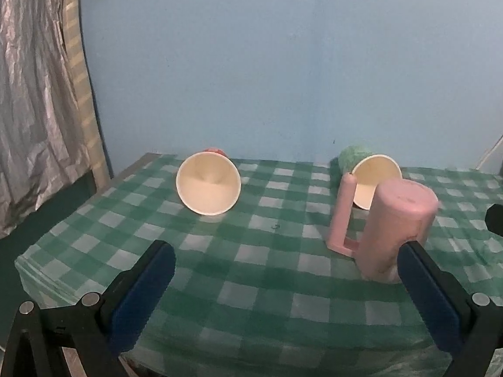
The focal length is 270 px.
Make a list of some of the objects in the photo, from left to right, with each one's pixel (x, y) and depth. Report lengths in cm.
1. white cup: [208, 183]; 38.5 cm
2. white cup: [373, 169]; 41.1 cm
3. pink cup: [402, 210]; 22.3 cm

